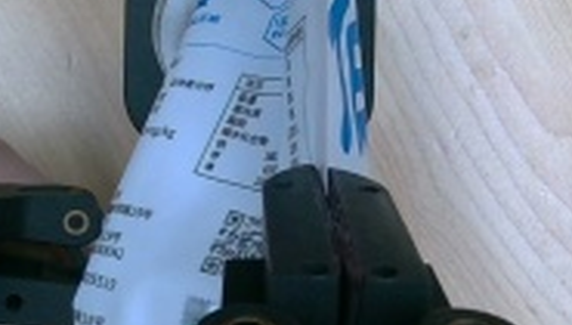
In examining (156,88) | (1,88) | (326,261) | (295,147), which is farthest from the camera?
(1,88)

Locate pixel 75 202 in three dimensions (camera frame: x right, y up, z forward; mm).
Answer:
(-50, -10, 158)

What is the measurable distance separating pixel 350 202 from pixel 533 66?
21.5cm

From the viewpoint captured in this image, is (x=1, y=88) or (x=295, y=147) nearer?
(x=295, y=147)

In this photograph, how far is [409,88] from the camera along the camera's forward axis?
28.5 centimetres

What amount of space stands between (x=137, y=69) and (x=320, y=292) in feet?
0.44

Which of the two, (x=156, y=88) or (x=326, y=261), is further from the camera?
(x=156, y=88)

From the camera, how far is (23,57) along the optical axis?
0.27 meters

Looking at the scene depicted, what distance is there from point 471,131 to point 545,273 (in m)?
0.07

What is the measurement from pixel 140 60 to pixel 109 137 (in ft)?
0.28

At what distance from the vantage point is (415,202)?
284mm

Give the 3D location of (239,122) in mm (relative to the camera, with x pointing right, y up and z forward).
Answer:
(-11, 9, 154)

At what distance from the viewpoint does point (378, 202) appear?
0.10 m

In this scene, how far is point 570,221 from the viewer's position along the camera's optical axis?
0.29m

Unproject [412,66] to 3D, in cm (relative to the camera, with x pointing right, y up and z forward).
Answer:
(5.3, 4.0, 28.6)

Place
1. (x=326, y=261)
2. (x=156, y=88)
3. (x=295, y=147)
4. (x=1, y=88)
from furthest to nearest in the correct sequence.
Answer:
1. (x=1, y=88)
2. (x=156, y=88)
3. (x=295, y=147)
4. (x=326, y=261)

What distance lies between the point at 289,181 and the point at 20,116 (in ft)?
0.63

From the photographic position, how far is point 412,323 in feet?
0.26

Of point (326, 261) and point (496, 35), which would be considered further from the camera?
point (496, 35)

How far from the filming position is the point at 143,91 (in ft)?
0.65

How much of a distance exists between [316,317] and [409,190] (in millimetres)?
210

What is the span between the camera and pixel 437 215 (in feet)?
0.93

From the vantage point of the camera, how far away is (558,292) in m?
0.29
